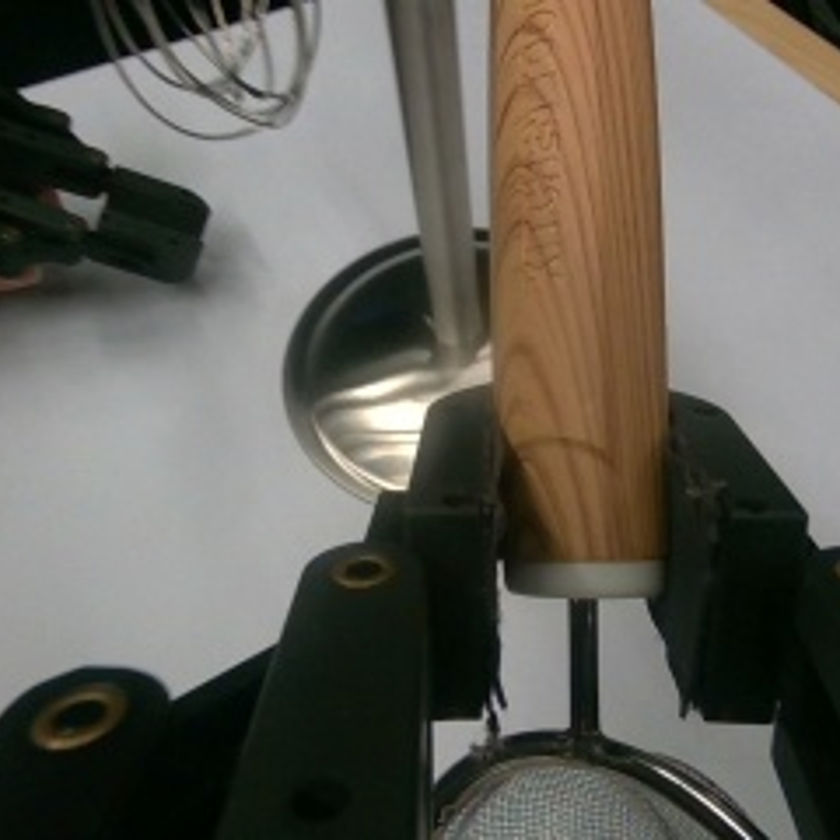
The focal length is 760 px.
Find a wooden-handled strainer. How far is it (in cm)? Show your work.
Position in the image: (579, 299)
Edges: (491, 300), (663, 300)
Size in the image = 663 - 491 = 172 px
Real size ≈ 2.2 cm
Distance = focal length * real size / size in the image = 760 * 2.2 / 172 = 9.7 cm
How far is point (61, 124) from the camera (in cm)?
30.3
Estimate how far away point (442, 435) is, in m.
0.09
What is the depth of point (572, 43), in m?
0.10
